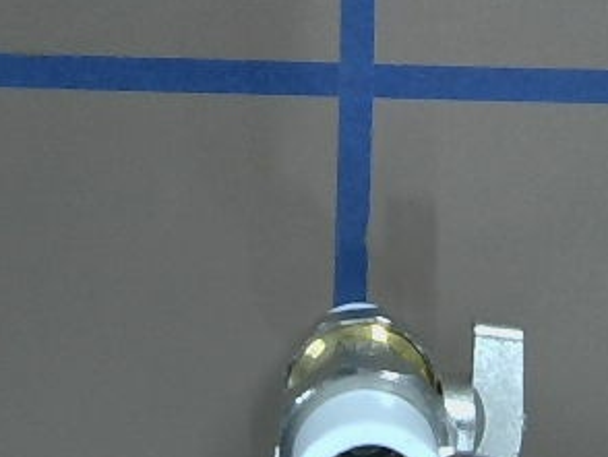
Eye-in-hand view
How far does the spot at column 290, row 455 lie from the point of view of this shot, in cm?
20.7 cm
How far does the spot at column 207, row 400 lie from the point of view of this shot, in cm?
29.5 cm
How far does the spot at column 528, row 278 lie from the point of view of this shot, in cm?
28.4 cm
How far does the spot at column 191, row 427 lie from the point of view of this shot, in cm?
29.6 cm
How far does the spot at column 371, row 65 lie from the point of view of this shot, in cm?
27.6 cm
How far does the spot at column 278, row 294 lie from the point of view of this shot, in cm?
28.9 cm
